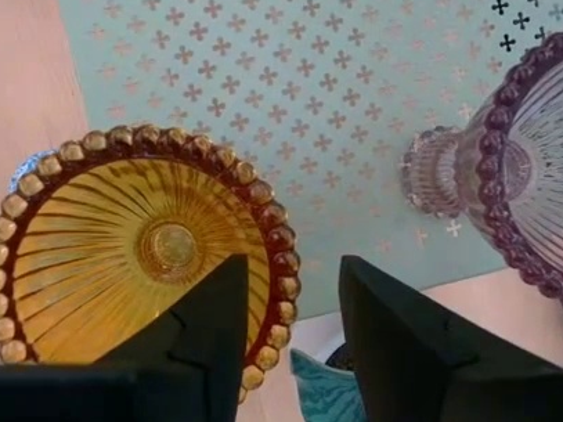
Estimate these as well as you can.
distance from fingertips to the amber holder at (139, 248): 1.8 inches.
